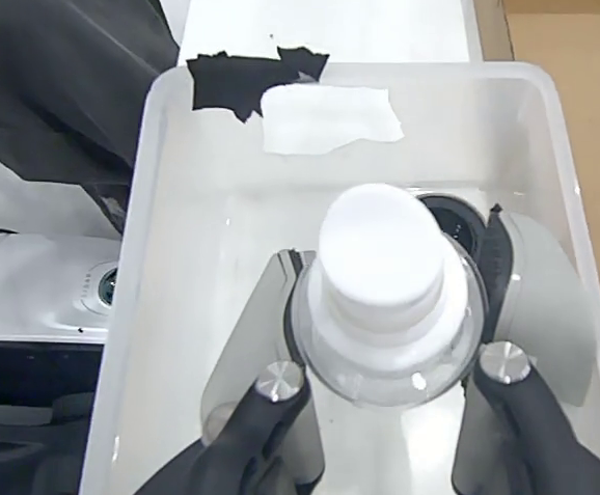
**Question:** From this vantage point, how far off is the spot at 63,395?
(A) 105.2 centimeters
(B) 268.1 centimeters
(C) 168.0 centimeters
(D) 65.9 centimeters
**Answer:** D

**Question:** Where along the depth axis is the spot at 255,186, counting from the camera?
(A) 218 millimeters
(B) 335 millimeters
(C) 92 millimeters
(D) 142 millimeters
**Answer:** B

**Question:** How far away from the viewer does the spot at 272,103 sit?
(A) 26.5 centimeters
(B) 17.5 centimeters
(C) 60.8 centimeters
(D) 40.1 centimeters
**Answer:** A

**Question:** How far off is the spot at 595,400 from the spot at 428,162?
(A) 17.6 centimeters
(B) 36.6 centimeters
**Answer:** A

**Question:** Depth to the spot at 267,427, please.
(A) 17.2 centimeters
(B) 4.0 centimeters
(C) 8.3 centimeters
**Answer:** C

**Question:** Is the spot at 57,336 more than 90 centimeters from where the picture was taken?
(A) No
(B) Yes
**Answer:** A

